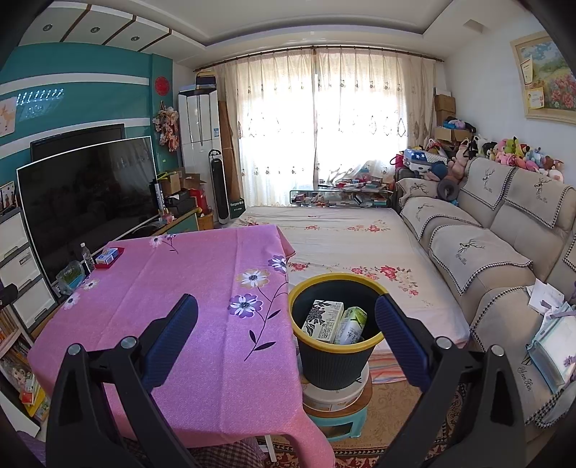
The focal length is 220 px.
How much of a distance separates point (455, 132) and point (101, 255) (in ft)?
9.728

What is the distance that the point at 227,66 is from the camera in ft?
7.843

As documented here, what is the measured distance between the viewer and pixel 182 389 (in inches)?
8.80

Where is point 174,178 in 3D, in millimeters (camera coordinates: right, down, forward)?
(-1155, -592, 2046)

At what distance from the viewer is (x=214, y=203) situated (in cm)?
265.2

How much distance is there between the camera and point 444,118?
6.554ft

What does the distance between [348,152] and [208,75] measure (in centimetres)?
208.9

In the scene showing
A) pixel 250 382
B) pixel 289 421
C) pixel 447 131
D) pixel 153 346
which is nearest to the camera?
pixel 153 346

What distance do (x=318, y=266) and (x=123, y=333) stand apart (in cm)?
124.1

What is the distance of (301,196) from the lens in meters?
2.759

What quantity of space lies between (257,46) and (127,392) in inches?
127.06

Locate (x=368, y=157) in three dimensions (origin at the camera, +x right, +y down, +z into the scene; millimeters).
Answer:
(1100, -1034, 2660)

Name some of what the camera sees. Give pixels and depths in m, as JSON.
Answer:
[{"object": "round tub", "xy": [338, 396], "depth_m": 0.447}, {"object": "small green stool", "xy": [338, 421], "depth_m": 0.459}]

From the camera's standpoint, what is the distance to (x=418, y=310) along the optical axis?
3.107 ft

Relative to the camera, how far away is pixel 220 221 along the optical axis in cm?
267.7

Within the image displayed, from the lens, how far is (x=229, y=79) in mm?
2475

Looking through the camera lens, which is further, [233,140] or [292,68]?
[233,140]

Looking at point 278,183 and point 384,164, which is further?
point 278,183
